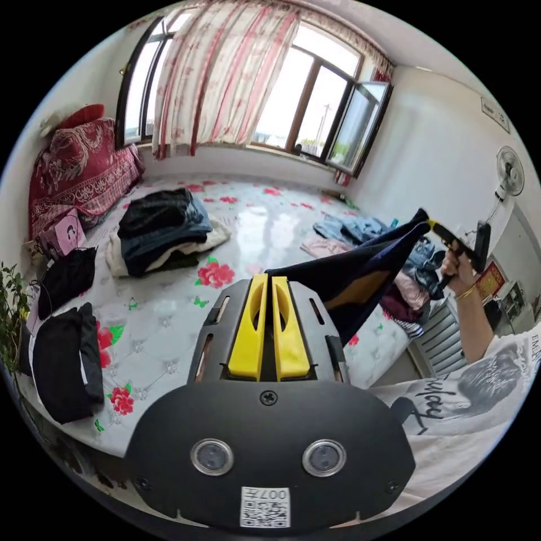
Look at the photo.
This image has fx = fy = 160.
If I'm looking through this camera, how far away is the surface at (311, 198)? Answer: Around 1914 millimeters.
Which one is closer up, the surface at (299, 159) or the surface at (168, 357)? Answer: The surface at (168, 357).
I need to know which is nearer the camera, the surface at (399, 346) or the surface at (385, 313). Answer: The surface at (399, 346).
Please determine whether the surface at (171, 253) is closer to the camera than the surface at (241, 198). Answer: Yes.
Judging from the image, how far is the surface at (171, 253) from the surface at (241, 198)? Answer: Around 951 millimeters.
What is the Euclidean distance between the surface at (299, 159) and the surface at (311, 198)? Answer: Around 578 millimeters.
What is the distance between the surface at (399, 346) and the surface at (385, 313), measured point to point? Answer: Around 217 millimeters.
